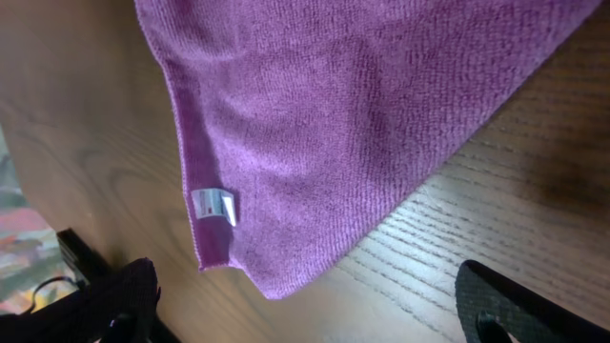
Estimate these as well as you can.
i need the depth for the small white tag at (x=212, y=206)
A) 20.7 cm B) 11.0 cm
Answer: A
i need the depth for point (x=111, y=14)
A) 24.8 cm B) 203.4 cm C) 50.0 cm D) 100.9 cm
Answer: A
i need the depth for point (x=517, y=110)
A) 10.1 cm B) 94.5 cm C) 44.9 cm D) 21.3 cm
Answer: A
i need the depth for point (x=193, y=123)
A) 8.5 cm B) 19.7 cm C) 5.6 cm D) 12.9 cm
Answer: B
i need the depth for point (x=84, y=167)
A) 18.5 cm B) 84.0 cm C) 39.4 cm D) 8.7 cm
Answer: C
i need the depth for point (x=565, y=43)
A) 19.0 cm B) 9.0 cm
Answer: B
